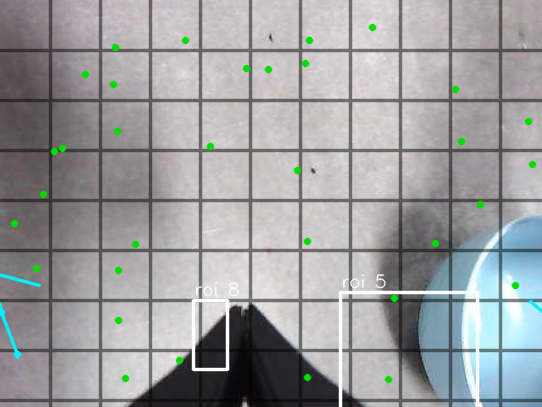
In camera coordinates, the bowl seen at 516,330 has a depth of 32.1 centimetres.
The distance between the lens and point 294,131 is 27.2 centimetres.
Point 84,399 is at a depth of 20.6 centimetres.
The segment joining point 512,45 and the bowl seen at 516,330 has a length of 18.4 centimetres.
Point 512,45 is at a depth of 35.6 centimetres.
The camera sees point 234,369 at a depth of 10.3 centimetres.
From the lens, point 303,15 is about 28.6 centimetres away.
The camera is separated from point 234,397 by 10.5 centimetres.
